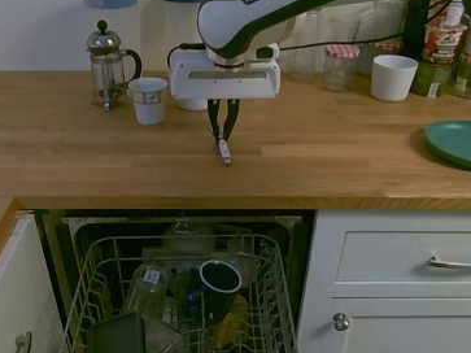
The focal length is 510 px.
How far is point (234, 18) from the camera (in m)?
0.70
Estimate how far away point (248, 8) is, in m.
0.68
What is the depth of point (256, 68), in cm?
91.1
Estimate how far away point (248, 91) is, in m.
0.94
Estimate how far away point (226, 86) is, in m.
0.93
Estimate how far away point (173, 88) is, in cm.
92.5
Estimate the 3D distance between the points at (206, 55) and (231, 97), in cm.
9.8
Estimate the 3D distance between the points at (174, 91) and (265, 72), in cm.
16.7
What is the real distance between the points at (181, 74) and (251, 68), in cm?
12.4
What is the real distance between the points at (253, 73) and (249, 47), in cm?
17.7
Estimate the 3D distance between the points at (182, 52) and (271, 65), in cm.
15.8
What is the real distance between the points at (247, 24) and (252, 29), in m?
0.01
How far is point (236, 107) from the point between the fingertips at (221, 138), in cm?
7.7
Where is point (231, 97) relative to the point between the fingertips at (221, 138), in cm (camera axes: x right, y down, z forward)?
1.7, -6.0, -6.9
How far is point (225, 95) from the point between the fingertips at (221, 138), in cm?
10.2
